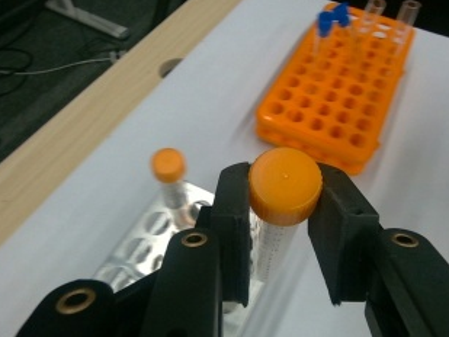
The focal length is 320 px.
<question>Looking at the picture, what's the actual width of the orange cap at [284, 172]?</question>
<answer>0.8 in</answer>
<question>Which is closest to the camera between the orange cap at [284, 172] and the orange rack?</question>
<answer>the orange cap</answer>
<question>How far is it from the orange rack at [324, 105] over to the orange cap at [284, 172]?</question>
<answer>10.3 in</answer>
